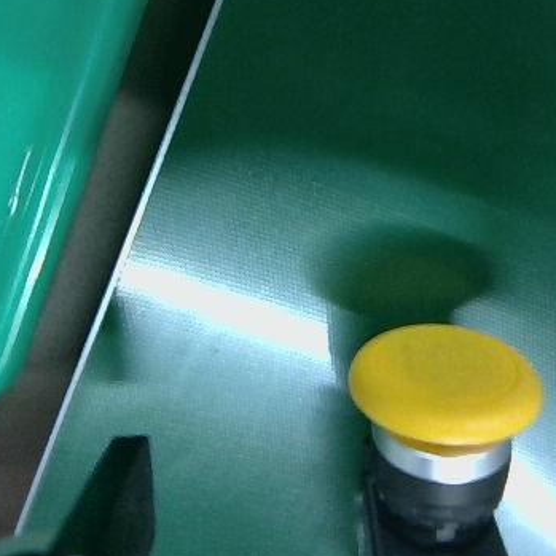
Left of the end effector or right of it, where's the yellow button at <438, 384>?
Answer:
Right
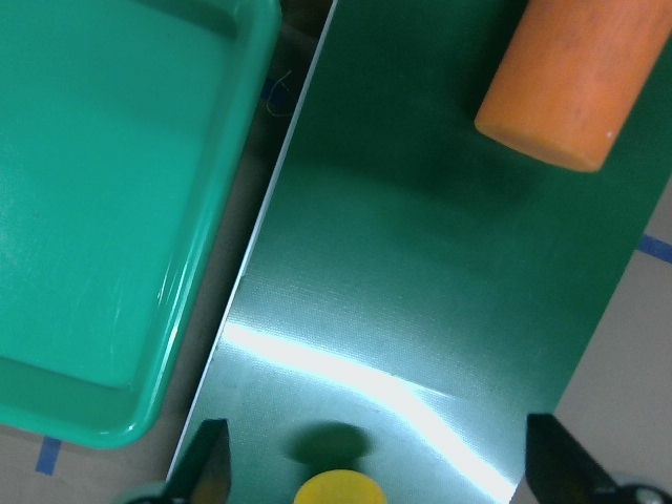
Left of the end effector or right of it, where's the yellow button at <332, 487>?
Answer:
Left
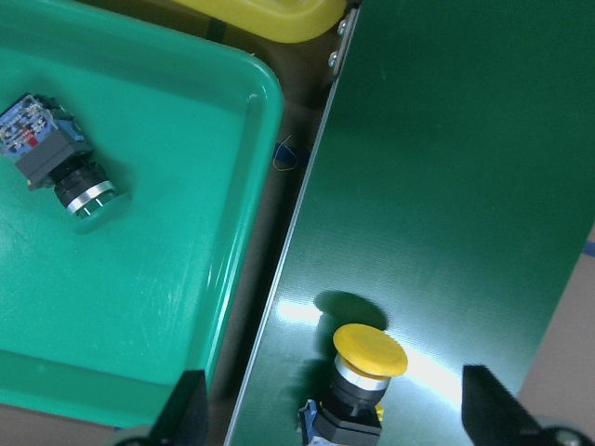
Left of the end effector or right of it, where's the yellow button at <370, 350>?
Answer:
Right
